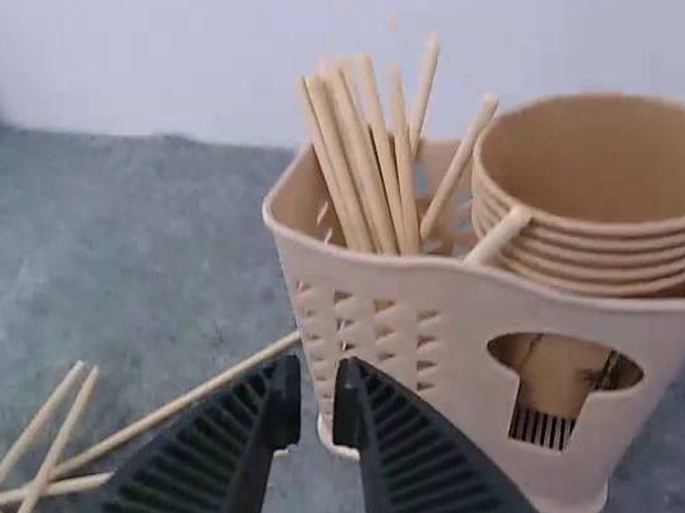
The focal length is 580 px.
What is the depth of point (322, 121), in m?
0.227
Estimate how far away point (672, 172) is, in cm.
19.2
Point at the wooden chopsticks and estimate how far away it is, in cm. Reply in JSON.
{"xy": [354, 168], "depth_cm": 24.0}
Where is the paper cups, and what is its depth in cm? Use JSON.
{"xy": [611, 168], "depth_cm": 20.7}
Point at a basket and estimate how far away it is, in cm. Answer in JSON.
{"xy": [438, 322], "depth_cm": 20.4}
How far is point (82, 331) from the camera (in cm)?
38.3
